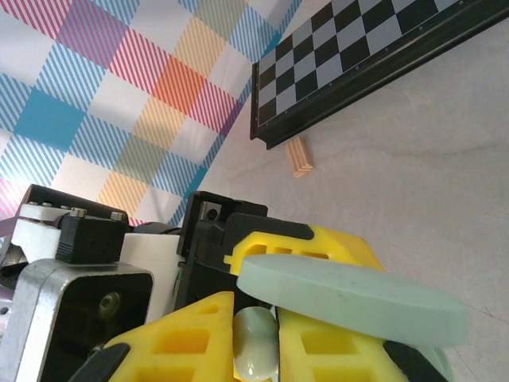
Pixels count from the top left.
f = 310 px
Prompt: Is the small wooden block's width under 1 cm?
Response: no

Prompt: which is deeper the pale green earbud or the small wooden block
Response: the small wooden block

